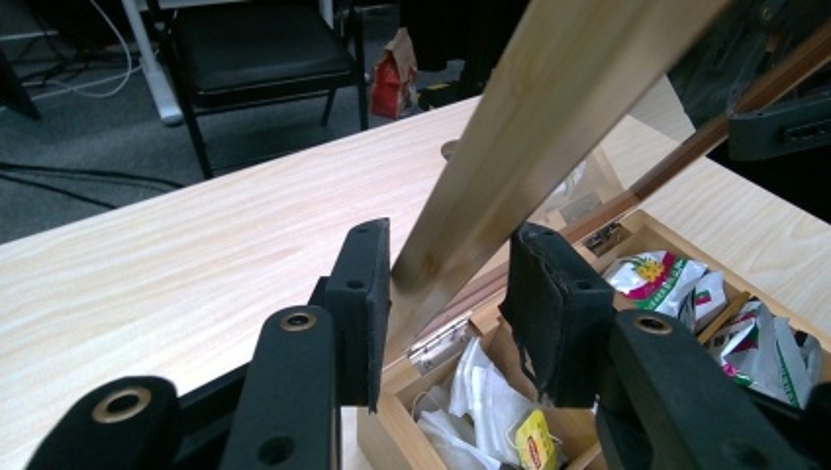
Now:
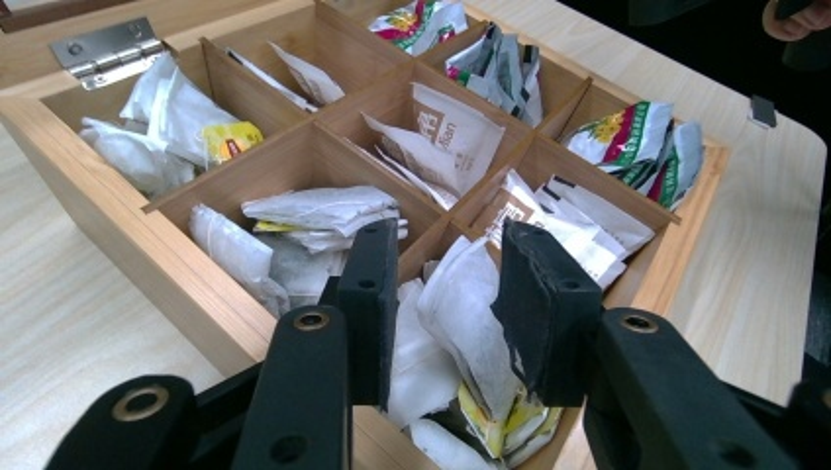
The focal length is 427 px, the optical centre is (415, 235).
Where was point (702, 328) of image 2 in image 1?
out of view
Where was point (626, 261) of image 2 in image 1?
out of view
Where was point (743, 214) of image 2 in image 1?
out of view
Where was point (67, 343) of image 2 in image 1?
out of view
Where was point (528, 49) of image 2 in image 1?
[801, 335]
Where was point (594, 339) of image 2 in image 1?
on the gripper
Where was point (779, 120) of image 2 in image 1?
out of view
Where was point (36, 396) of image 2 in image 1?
out of view
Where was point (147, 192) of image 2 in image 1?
out of view
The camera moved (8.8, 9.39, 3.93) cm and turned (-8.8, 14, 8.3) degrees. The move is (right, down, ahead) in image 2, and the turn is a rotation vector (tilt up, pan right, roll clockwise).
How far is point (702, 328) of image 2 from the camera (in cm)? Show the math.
In image 1: out of view, so can't triangulate
Depth by eye ≈ 24.0 cm
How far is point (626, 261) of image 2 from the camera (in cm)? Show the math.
In image 1: out of view, so can't triangulate
Depth by eye ≈ 19.2 cm
